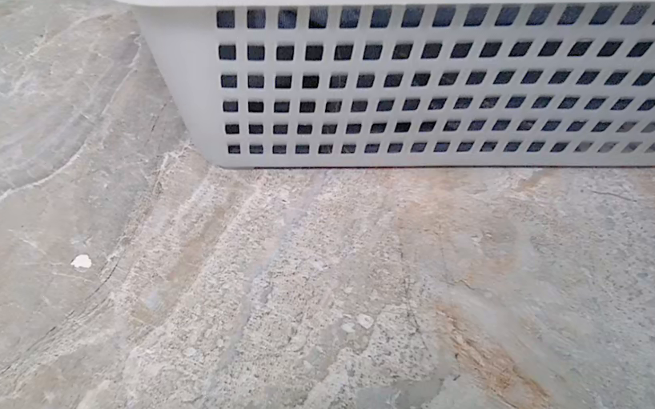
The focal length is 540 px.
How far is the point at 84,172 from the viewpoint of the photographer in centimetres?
25.7

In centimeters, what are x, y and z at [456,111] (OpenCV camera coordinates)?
(5.1, -3.5, 23.9)

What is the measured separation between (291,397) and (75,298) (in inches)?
3.80

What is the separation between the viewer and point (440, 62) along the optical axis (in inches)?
8.37

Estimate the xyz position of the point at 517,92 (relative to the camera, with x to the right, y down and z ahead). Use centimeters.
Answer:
(7.2, -4.0, 23.2)

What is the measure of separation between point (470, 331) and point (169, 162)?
158 mm

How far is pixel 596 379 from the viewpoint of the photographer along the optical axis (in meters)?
0.214

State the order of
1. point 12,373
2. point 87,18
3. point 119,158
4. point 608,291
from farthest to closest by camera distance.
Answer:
point 87,18 → point 119,158 → point 608,291 → point 12,373

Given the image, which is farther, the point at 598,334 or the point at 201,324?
the point at 598,334

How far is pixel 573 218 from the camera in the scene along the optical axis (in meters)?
0.269

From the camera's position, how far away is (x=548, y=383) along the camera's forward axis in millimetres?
210

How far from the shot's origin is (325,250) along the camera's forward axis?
24.0 cm

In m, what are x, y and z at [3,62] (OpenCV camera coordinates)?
(-0.203, -0.084, 0.315)

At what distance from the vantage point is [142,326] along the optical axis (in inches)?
8.01

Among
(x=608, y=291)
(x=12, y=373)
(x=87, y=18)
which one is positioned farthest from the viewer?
(x=87, y=18)

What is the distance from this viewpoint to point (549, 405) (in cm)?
20.5

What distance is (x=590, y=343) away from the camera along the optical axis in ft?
0.739

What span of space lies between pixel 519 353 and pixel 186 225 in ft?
0.476

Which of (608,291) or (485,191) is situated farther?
(485,191)

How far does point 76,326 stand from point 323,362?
9.9cm

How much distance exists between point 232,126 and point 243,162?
0.023 metres

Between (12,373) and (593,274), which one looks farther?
(593,274)
